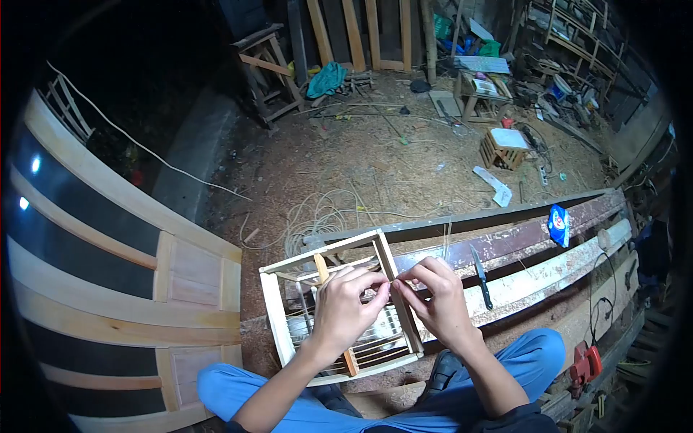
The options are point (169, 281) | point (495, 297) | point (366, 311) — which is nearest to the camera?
point (366, 311)

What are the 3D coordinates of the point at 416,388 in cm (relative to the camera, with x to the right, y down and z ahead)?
(21.1, 52.2, 51.3)

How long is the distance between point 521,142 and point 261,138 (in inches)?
83.66

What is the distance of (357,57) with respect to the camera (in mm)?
1901

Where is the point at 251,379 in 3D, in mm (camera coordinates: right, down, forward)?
(-187, 311, 316)

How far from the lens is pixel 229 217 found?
4.995 ft

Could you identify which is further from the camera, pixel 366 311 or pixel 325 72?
pixel 325 72

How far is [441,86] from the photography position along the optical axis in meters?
1.72

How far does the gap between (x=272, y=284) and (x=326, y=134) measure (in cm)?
158.7

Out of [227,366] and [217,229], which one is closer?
[227,366]

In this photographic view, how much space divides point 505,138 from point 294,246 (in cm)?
158.1

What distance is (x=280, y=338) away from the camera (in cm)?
31.0

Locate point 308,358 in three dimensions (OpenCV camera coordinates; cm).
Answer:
(-4.9, 17.4, 23.5)

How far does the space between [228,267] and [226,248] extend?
12.1 cm

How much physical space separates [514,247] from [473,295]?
239 millimetres

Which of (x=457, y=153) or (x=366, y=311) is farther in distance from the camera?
(x=457, y=153)

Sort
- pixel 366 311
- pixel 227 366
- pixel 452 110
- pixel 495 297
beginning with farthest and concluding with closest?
pixel 452 110 → pixel 495 297 → pixel 227 366 → pixel 366 311

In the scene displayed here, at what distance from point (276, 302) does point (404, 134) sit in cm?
157.8

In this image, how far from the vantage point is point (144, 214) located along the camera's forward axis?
26.49 inches

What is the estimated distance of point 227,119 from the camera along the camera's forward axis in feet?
6.93

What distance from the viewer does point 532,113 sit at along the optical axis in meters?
1.44

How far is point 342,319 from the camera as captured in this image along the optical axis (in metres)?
0.25

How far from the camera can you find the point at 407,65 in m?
1.86
